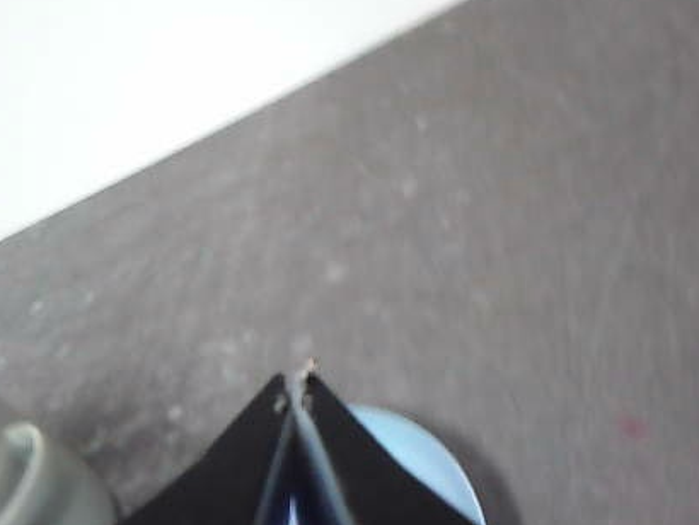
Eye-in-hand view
<question>Say the depth of the point at (645,413).</question>
<answer>about 35.1 cm</answer>
<question>Which lies at the greater depth: the point at (384,512) or the point at (273,215)?</question>
<answer>the point at (273,215)</answer>
<question>Which of the point at (166,409) and the point at (258,106) is at the front, depth-wise?</question>
<answer>the point at (166,409)</answer>
<question>So how far away from us is the point at (679,84) in this picture?</question>
<answer>about 50.1 cm</answer>
<question>Please report the distance between the lens and the point at (341,138).</question>
<answer>about 67.9 cm</answer>
<question>How far apart, point to point, are the point at (341,138) and the point at (273,215)?</question>
<answer>about 9.8 cm</answer>
<question>how far apart the point at (384,512) and the point at (679,84)</question>
<answer>about 48.3 cm</answer>
<question>Please give distance of the point at (166,409) from the point at (258,106).</question>
<answer>about 41.5 cm</answer>
